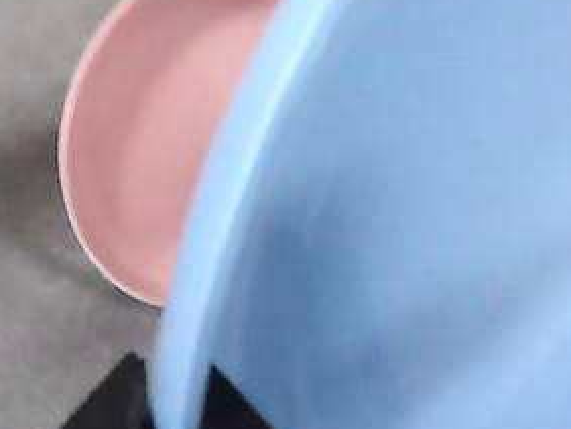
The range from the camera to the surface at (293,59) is 10 centimetres.
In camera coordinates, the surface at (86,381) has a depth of 52 centimetres.
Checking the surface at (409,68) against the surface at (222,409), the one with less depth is the surface at (222,409).
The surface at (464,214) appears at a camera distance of 17 centimetres.
